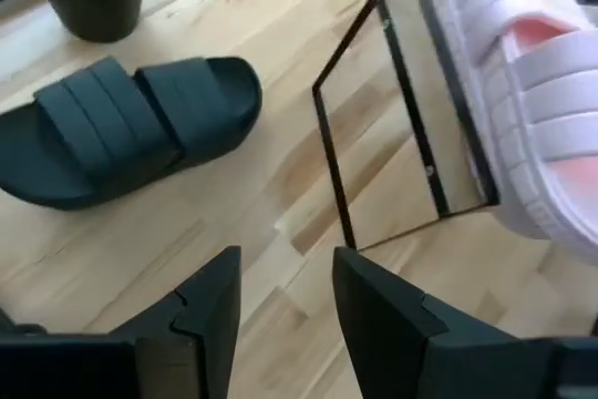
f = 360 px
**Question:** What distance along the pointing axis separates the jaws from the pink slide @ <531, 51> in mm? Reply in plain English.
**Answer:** Roughly 132 mm ahead of the tips.

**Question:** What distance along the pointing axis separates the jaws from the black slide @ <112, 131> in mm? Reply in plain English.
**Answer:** Roughly 177 mm ahead of the tips.

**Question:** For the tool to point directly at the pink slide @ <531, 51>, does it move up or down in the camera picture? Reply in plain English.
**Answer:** I'd say up.

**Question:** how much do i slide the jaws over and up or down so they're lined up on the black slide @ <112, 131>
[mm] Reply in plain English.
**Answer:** Shift 124 mm left and 13 mm up.

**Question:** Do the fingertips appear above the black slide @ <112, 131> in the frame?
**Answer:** No.

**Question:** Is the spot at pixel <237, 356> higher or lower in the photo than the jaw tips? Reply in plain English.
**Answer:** In the photo, the spot at pixel <237, 356> appears lower than the jaw tips.

